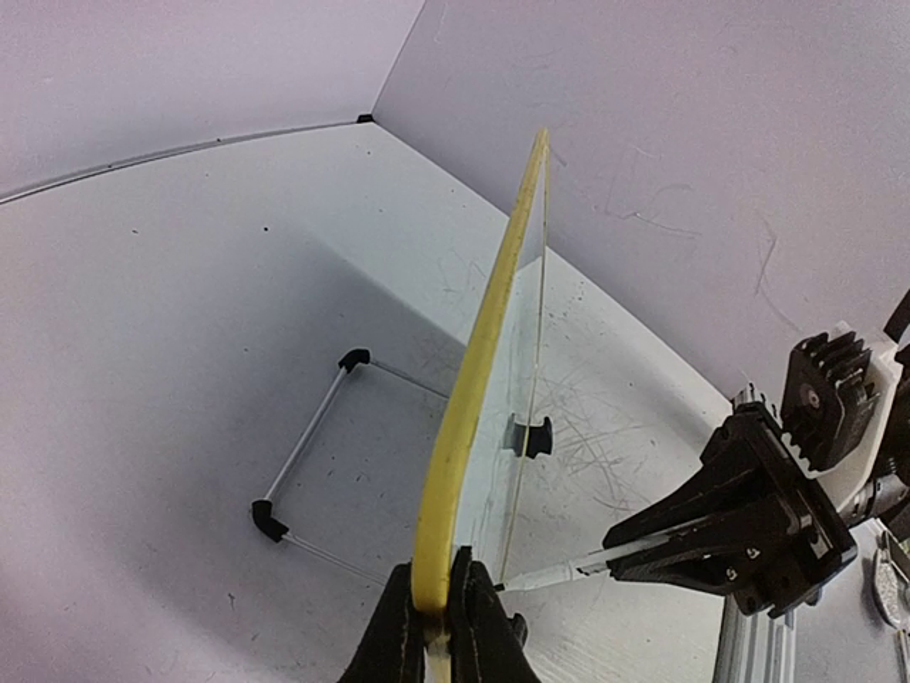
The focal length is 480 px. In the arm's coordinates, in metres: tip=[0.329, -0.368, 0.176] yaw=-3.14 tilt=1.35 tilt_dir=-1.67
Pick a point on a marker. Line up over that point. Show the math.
Marker: pixel (570, 569)
Going straight down, the gripper lands at: (297, 676)
Gap right in the picture ≈ 0.090 m
Gap up in the picture ≈ 0.040 m
Picture right, in the arm's axes = (cos(yaw), sin(yaw)) = (cos(-3.14), sin(-3.14)) = (-1.000, -0.002)
Picture up, in the arm's axes = (-sin(yaw), cos(yaw)) = (0.002, -1.000)
Move = gap right * picture right + gap up * picture up = 0.090 * (-1.000, -0.002) + 0.040 * (0.002, -1.000) = (-0.090, -0.040) m
New position = tip + move = (0.329, -0.368) + (-0.090, -0.040) = (0.239, -0.408) m
Length of the move = sqrt((-0.090)^2 + (-0.040)^2) = 0.098 m
Lined up before the move (within 0.02 m)? 0.098 >= 0.02, so no
